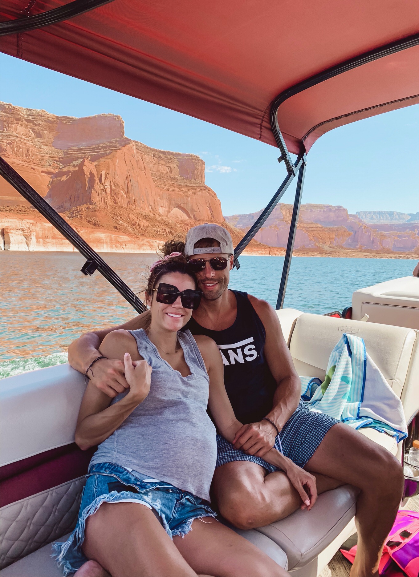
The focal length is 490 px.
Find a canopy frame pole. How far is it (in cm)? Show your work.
Pixel: (291, 235)
Edges: (277, 309), (304, 155)
Size in pixels = √((304 − 277)² + (309 − 155)²) = 156 px
True size ≈ 88.9 cm
Distance from the camera = focal length × true size ÷ size in pixels = 490 × 88.9 ÷ 156 = 279.2 cm
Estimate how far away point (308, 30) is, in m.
1.623
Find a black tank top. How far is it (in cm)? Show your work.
Pixel: (243, 361)
Edges: (232, 291), (256, 421)
Size in pixels = √((256 − 232)² + (421 − 291)²) = 132 px
True size ≈ 46.2 cm
Distance from the camera = focal length × true size ÷ size in pixels = 490 × 46.2 ÷ 132 = 171.5 cm
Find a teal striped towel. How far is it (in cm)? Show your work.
Pixel: (356, 390)
Edges: (327, 365), (407, 435)
Size in pixels = √((407 − 327)² + (435 − 365)²) = 106 px
True size ≈ 42.9 cm
Distance from the camera = focal length × true size ÷ size in pixels = 490 × 42.9 ÷ 106 = 198.3 cm
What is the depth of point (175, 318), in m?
1.490
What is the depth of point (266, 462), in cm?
152.9
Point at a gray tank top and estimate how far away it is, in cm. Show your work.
Pixel: (168, 423)
Edges: (164, 480), (178, 332)
Size in pixels = √((178 − 164)² + (480 − 332)²) = 149 px
True size ≈ 41.3 cm
Distance from the camera = focal length × true size ÷ size in pixels = 490 × 41.3 ÷ 149 = 135.8 cm
